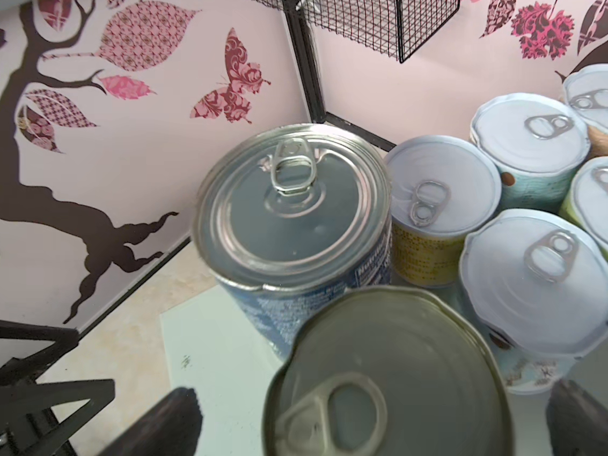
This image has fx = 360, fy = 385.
Of point (316,259) and point (339,179), which is a longer way from the camera?
A: point (316,259)
B: point (339,179)
-> B
Of point (513,2) and point (253,439), which lies nearer to the camera?
A: point (253,439)
B: point (513,2)
-> A
Given point (460,0) and point (28,93), return the one farther from the camera.
A: point (28,93)
B: point (460,0)
-> A
Depth reading at point (534,385)?
A: 37.2 centimetres
B: 18.4 centimetres
C: 9.1 centimetres
-> B
